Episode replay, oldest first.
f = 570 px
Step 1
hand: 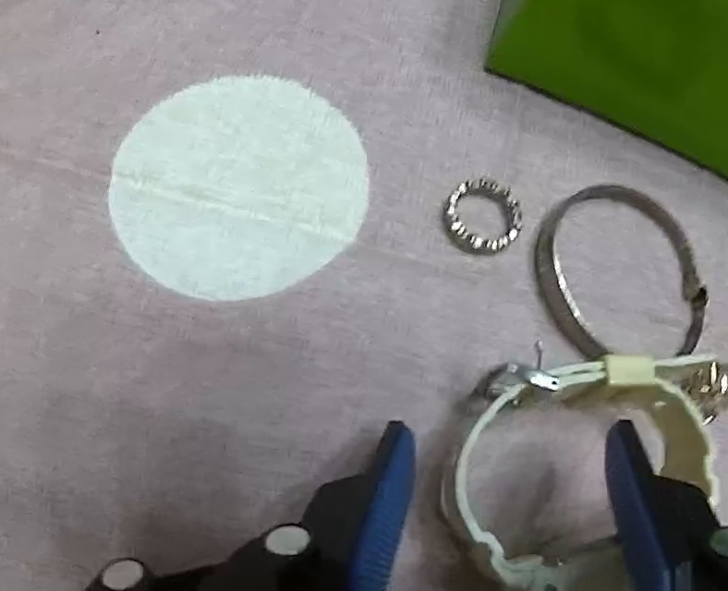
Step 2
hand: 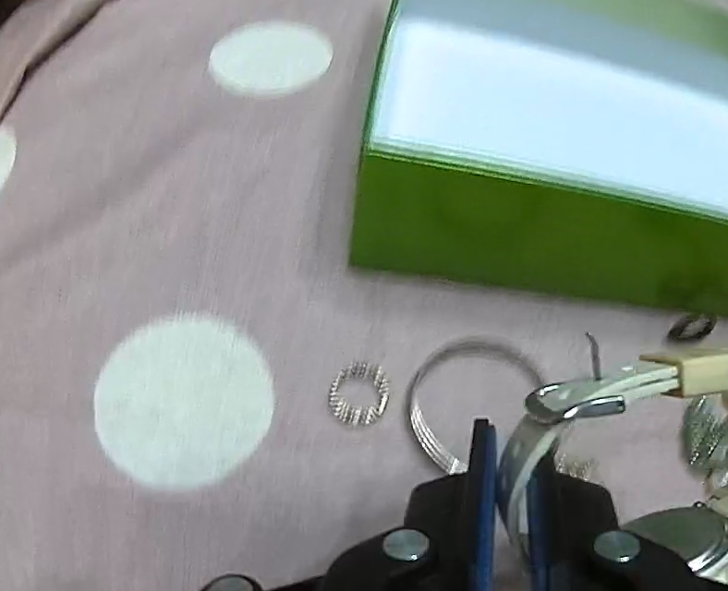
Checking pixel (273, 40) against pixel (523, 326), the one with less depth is pixel (523, 326).
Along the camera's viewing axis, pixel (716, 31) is 30.0 centimeters out.
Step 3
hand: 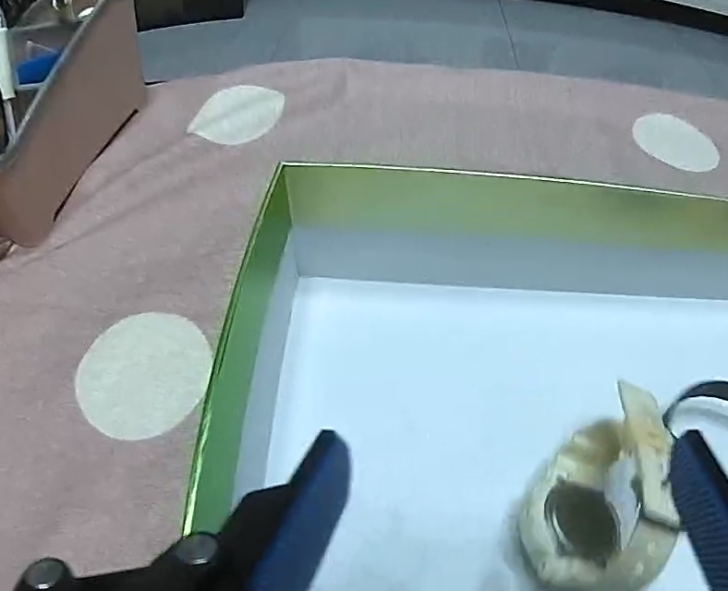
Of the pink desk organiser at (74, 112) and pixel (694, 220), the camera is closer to pixel (694, 220).
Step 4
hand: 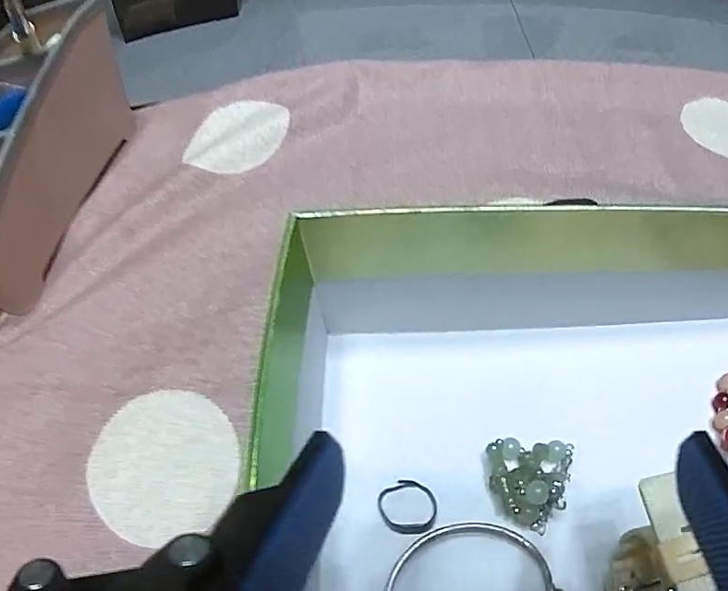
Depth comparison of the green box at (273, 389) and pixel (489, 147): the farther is pixel (489, 147).
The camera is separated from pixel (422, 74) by 35.6 centimeters.
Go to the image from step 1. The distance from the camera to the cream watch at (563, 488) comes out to 13.6 centimeters.
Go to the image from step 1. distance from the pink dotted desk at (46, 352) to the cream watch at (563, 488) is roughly 13.6 centimeters
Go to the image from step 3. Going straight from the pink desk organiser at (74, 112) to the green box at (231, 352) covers 24.1 centimeters.
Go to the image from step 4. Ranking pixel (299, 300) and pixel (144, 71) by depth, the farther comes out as pixel (144, 71).
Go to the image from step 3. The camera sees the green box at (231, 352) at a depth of 18.2 centimeters.
